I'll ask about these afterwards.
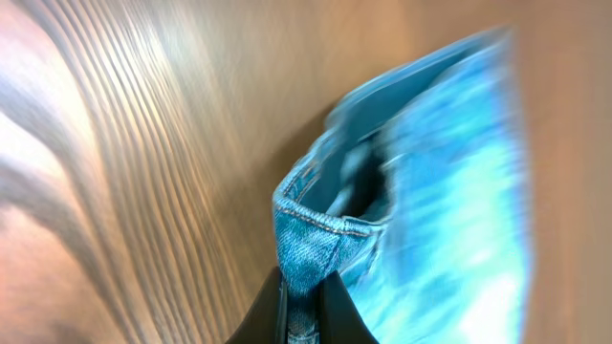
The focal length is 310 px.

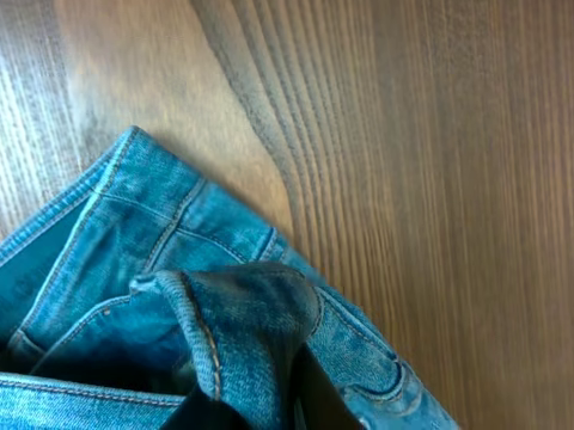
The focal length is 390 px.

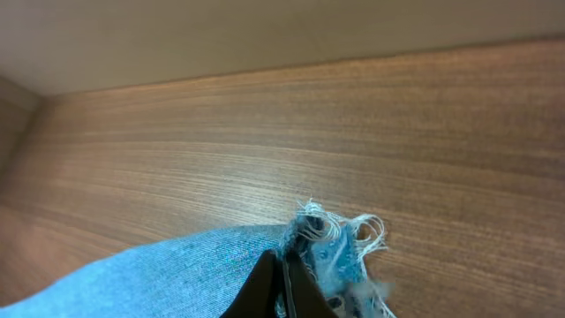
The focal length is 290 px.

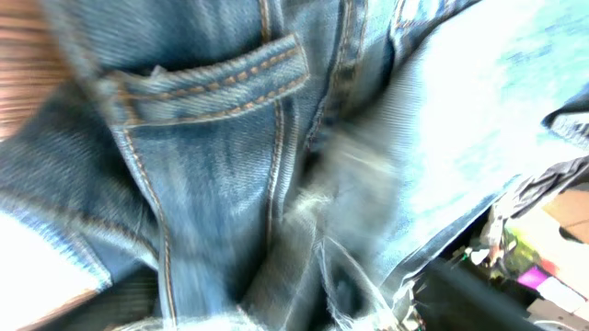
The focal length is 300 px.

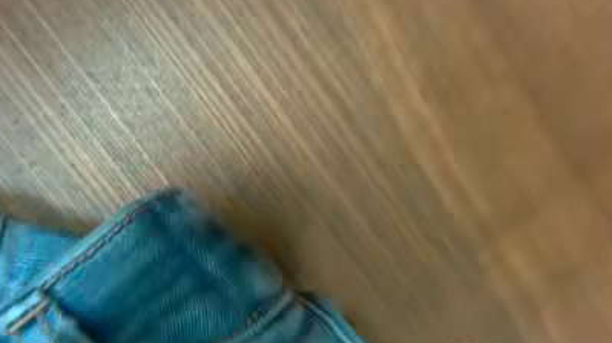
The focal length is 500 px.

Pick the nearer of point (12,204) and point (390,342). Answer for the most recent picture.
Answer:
Going with point (12,204).
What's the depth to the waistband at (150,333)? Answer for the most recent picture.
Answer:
Maybe 6 in.
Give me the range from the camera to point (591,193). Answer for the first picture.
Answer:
About 17 in from the camera.
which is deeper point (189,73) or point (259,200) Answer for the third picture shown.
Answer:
I'd go with point (189,73).
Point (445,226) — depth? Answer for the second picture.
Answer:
8 in or so.
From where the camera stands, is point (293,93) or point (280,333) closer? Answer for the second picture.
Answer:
Point (280,333) is closer to the camera.
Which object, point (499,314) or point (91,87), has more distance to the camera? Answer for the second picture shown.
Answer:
Farther: point (499,314)
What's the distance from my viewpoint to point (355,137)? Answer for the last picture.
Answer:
It's roughly 7 in from the lens.
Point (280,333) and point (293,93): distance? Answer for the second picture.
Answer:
Straight line: 5 in.
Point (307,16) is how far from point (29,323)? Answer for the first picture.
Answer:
Roughly 11 in in a straight line.
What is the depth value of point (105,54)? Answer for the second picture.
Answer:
Estimated at 7 in.
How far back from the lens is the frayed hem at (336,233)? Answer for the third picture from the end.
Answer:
8 in, roughly.
